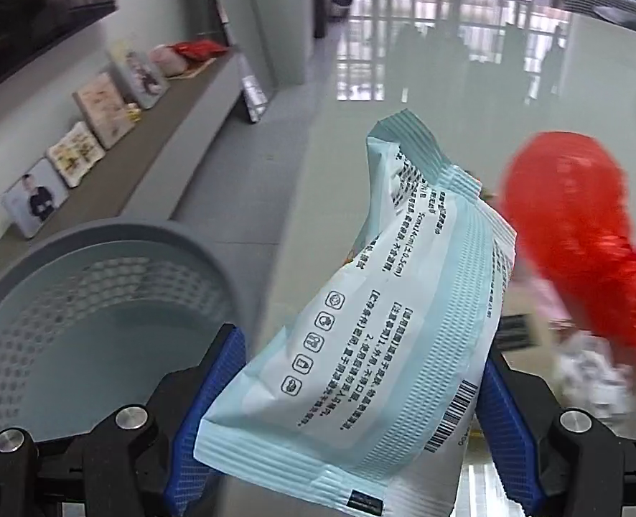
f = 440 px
* **the glossy table at pixel <604, 99> to the point at <259, 25> straight line:** 2047 millimetres
* **deeper object, the pale blue printed wrapper at pixel <375, 337> vs the glossy table at pixel <604, 99>:** The glossy table
* **farther object (the grey perforated bin at pixel <95, 315> | the red plastic bag at pixel <577, 230>):** The grey perforated bin
